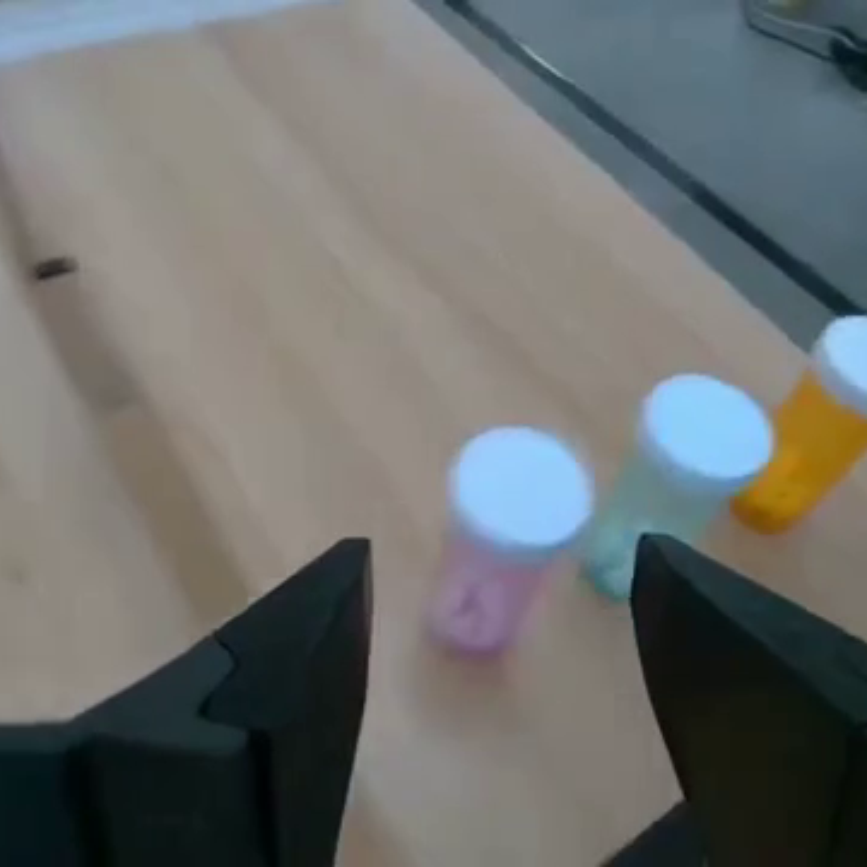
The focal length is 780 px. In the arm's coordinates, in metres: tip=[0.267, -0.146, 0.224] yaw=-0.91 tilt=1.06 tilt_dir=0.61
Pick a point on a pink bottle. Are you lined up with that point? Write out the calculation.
Pink bottle: pixel (492, 543)
Going straight down, the gripper lands at: (444, 763)
Offset right in the picture ≈ 0.003 m
Offset up in the picture ≈ 0.022 m
Picture right, in the arm's axes = (cos(yaw), sin(yaw)) = (cos(-0.91), sin(-0.91)) = (0.614, -0.790)
Picture up, in the arm's axes = (-sin(yaw), cos(yaw)) = (0.790, 0.614)
Move = offset right × picture right + offset up × picture up = 0.003 × (0.614, -0.790) + 0.022 × (0.790, 0.614) = (0.019, 0.011) m
Target = tip + move = (0.267, -0.146) + (0.019, 0.011) = (0.286, -0.135) m
Distance to move = √(0.019² + 0.011²) = 0.022 m
Lined up (within 0.02 m)? 0.022 ≥ 0.02, so no
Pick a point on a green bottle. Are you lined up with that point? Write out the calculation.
Green bottle: pixel (675, 482)
Going straight down, the gripper lands at: (444, 763)
Offset right in the picture ≈ 0.041 m
Offset up in the picture ≈ 0.039 m
Picture right, in the arm's axes = (cos(yaw), sin(yaw)) = (cos(-0.91), sin(-0.91)) = (0.614, -0.790)
Picture up, in the arm's axes = (-sin(yaw), cos(yaw)) = (0.790, 0.614)
Move = offset right × picture right + offset up × picture up = 0.041 × (0.614, -0.790) + 0.039 × (0.790, 0.614) = (0.056, -0.008) m
Target = tip + move = (0.267, -0.146) + (0.056, -0.008) = (0.323, -0.154) m
Distance to move = √(0.056² + (-0.008)²) = 0.057 m
Lined up (within 0.02 m)? 0.057 ≥ 0.02, so no
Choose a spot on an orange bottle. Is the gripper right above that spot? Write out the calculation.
Orange bottle: pixel (834, 422)
Going straight down, the gripper lands at: (444, 763)
Offset right in the picture ≈ 0.087 m
Offset up in the picture ≈ 0.065 m
Picture right, in the arm's axes = (cos(yaw), sin(yaw)) = (cos(-0.91), sin(-0.91)) = (0.614, -0.790)
Picture up, in the arm's axes = (-sin(yaw), cos(yaw)) = (0.790, 0.614)
Move = offset right × picture right + offset up × picture up = 0.087 × (0.614, -0.790) + 0.065 × (0.790, 0.614) = (0.105, -0.029) m
Target = tip + move = (0.267, -0.146) + (0.105, -0.029) = (0.372, -0.175) m
Distance to move = √(0.105² + (-0.029)²) = 0.109 m
Lined up (within 0.02 m)? 0.109 ≥ 0.02, so no
